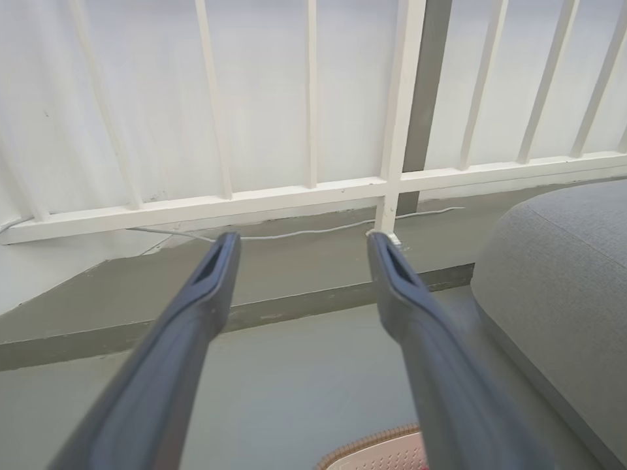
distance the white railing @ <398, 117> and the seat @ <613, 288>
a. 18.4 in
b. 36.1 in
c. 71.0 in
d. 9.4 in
a
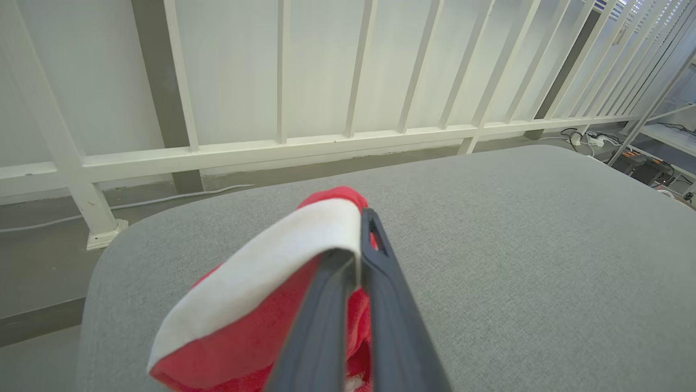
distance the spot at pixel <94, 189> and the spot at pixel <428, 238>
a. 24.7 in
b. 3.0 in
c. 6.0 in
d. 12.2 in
a
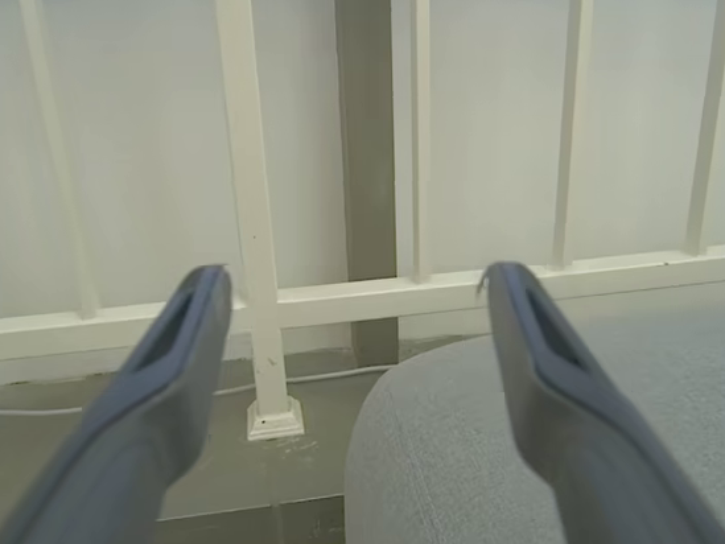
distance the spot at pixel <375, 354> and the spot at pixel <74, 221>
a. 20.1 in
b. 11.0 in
a
